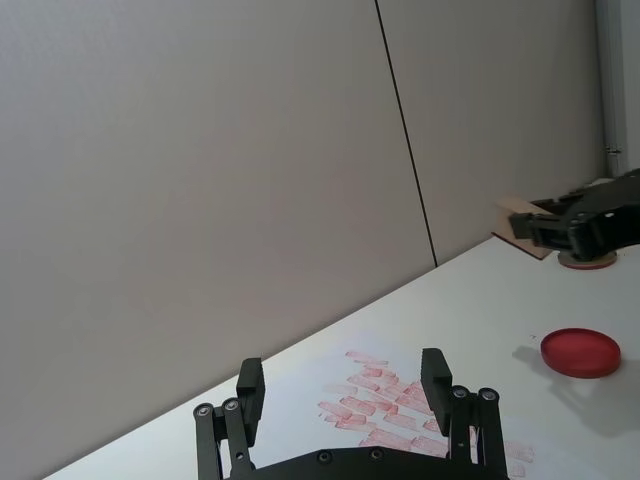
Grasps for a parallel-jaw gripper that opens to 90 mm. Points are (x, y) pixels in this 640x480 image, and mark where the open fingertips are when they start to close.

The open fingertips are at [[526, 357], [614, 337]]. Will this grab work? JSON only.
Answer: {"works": true}

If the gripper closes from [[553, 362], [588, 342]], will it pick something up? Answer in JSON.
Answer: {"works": false, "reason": "too_narrow"}

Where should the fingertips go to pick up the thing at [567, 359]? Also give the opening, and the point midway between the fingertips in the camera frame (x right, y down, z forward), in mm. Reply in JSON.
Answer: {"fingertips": [[528, 350], [636, 361]], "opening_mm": 83, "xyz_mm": [235, 111, 357]}

